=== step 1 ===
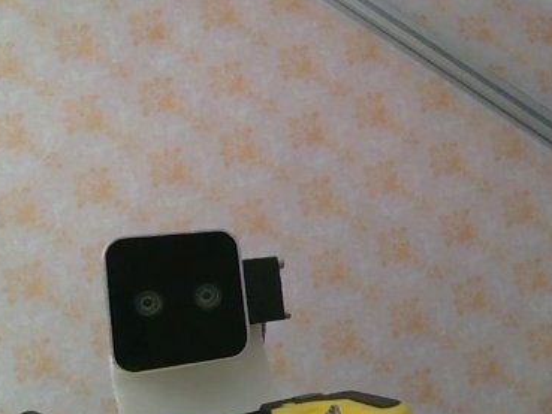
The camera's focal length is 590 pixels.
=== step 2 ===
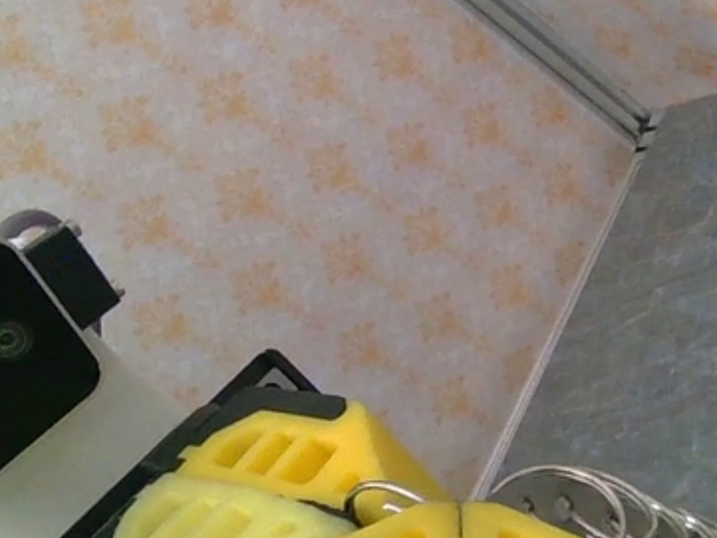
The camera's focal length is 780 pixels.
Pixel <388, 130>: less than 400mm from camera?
No.
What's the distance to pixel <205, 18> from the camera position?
About 772mm.
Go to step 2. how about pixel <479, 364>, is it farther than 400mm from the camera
Yes.
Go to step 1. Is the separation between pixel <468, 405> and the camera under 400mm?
No.
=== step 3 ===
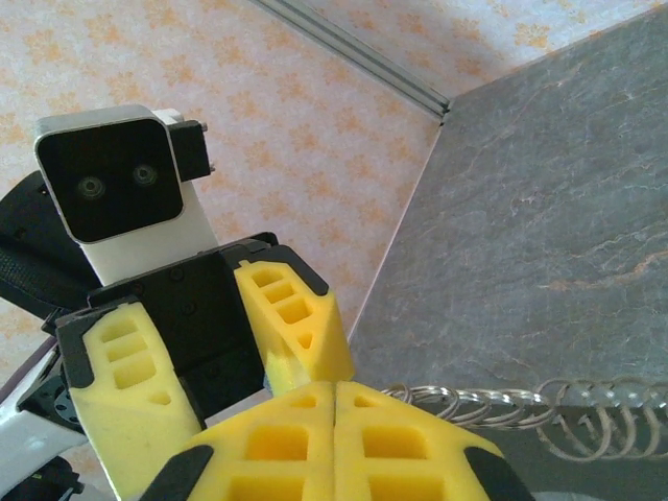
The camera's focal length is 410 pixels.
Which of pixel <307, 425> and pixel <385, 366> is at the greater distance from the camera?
Pixel <385, 366>.
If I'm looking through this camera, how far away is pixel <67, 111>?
About 656mm.
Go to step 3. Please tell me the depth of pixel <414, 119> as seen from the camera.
About 842mm.
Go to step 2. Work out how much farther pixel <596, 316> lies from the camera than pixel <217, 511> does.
About 614mm.
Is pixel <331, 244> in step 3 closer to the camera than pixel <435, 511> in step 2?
No.
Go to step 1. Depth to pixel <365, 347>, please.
About 747mm.
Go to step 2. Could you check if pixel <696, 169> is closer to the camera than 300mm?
No.
